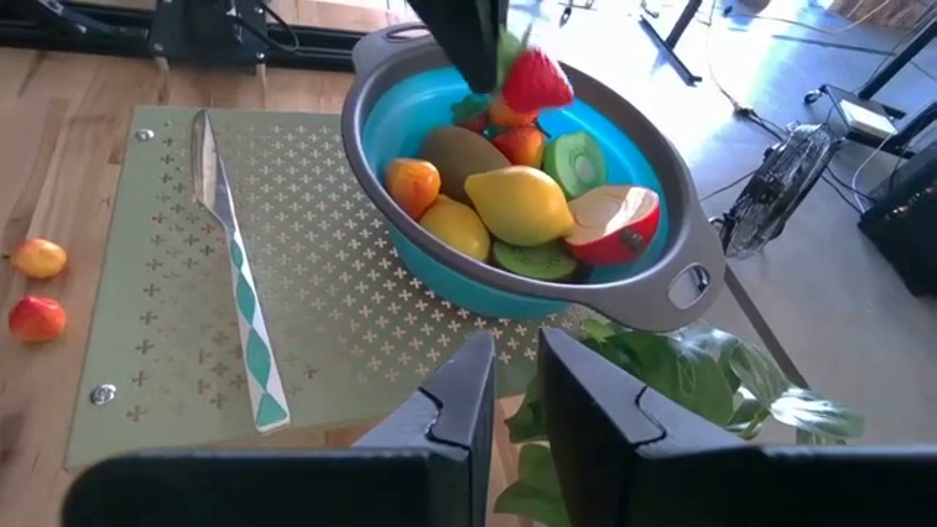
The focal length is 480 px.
What gripper opening do I need for the strawberry at pixel (538,88)?
=> 0.032m
Depth to the strawberry at pixel (538,88), please.
=> 0.240m
